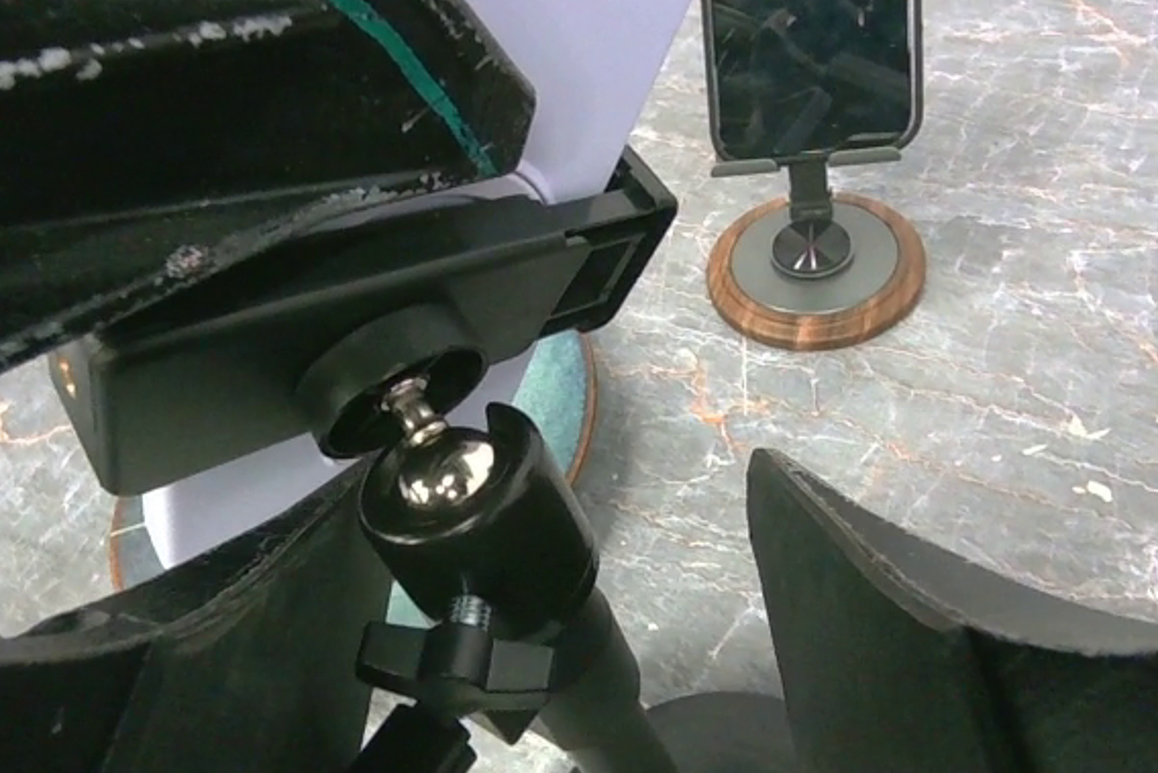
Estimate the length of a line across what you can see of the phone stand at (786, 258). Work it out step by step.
Physical size ≈ 9.2 cm
Endpoints: (707, 271), (919, 238)
Apparent size = √((919 − 707)² + (271 − 238)²) = 215 px
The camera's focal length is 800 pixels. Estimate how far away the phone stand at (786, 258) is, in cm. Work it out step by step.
Depth = focal length × physical size ÷ apparent size = 800 × 9.2 ÷ 215 = 34.2 cm
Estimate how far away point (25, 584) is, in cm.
35.5
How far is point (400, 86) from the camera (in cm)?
8.5
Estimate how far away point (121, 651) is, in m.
0.06
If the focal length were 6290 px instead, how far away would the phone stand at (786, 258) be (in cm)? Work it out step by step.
Depth = focal length × physical size ÷ apparent size = 6290 × 9.2 ÷ 215 = 269.2 cm
